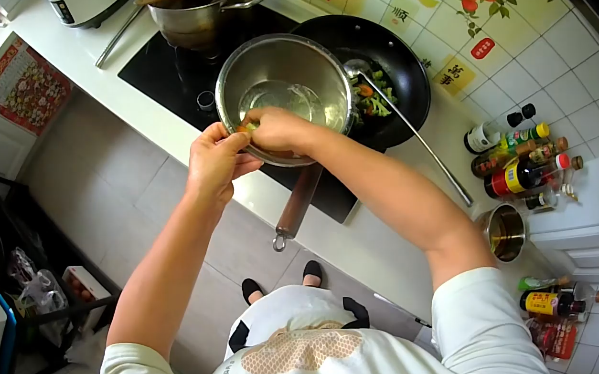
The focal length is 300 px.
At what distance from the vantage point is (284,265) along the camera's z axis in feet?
4.228

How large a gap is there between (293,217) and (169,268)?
0.649ft

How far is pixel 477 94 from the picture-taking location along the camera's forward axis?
85.8 centimetres

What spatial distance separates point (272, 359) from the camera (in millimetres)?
276

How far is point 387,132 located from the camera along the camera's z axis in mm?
615

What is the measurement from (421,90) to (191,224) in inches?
21.07

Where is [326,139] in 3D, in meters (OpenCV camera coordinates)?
(0.031, -0.054, 0.337)

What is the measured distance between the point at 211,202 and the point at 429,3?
1.937 ft

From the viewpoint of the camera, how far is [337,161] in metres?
0.337

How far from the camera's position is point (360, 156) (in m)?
0.322

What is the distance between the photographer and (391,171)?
1.006ft

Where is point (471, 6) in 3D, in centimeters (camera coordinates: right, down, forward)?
(35.2, -36.9, 43.8)

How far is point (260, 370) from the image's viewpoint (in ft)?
0.848

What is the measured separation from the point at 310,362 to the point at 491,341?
0.182 metres

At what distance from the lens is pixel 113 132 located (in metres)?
1.227

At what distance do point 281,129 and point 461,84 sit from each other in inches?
21.90

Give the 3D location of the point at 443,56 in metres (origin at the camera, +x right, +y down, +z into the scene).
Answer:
(0.353, -0.321, 0.605)
